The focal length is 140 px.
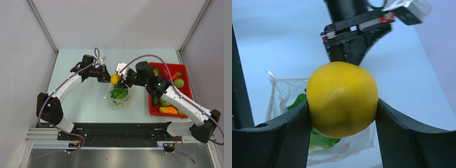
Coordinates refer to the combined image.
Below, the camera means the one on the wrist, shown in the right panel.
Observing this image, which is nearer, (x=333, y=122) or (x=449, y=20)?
(x=333, y=122)

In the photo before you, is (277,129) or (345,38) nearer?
(277,129)

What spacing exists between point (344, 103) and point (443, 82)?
605 mm

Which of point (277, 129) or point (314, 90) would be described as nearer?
point (277, 129)

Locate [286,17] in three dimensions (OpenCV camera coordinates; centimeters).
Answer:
(-20.3, -22.7, 47.0)

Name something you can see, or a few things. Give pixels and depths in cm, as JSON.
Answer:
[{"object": "round yellow fruit", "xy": [342, 98], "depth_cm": 10.5}]

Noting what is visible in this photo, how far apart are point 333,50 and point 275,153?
17.2cm

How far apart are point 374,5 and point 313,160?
0.638 m

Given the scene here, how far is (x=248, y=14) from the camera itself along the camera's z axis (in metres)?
0.439

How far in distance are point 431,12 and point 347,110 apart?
2.002 ft

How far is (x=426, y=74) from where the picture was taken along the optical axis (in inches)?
22.49

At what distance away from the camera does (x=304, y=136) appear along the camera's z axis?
0.108 metres

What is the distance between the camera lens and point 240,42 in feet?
1.351

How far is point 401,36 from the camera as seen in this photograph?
0.588 metres

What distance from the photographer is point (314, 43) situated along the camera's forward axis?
1.555 feet

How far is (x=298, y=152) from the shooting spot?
94mm

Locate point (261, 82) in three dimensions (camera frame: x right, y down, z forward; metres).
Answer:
(-0.242, -0.002, 0.397)

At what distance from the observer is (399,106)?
1.637ft
